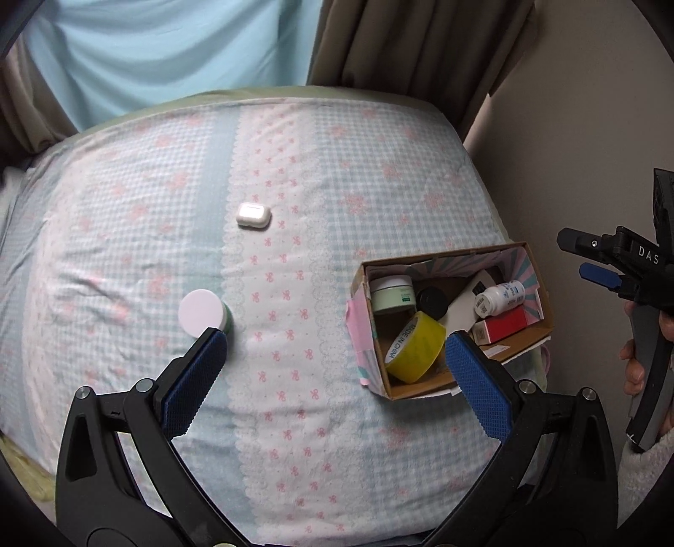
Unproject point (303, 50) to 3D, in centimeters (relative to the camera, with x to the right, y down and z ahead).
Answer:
(-11.7, -70.4, 66.7)

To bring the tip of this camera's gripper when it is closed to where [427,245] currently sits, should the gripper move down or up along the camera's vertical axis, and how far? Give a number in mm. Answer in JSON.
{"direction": "up", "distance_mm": 56}

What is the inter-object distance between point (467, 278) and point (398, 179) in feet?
0.79

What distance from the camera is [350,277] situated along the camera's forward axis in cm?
41.7

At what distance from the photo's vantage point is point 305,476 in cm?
27.3

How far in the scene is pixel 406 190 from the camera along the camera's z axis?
500 millimetres

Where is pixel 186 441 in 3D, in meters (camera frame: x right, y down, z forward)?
(-0.225, 0.275, 0.265)

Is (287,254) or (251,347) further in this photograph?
(287,254)

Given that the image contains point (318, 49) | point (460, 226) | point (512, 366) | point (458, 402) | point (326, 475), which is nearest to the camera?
point (326, 475)

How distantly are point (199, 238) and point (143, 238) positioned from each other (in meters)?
0.12

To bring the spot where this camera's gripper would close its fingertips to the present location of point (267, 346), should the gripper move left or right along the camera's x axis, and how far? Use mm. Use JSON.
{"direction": "left", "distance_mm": 102}

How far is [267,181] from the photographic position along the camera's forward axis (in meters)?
0.47

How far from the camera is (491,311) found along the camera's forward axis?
0.36 m

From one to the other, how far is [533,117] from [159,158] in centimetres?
96.7

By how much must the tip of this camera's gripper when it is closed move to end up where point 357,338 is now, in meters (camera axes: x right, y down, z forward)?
(0.028, 0.081, 0.229)

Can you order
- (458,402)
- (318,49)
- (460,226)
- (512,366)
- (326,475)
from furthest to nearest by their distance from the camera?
1. (318,49)
2. (460,226)
3. (512,366)
4. (458,402)
5. (326,475)

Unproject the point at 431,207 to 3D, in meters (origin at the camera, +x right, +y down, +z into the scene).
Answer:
(0.191, -0.101, 0.495)

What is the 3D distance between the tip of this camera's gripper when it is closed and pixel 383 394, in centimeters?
20.5

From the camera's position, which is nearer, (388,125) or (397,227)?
(397,227)

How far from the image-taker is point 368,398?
340mm

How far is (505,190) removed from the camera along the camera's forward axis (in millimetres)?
674

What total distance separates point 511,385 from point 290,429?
341 mm

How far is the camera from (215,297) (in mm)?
324

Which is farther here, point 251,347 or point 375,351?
point 251,347

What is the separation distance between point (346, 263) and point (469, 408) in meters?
0.33

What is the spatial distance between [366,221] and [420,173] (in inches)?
7.52

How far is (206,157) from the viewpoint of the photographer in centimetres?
47.3
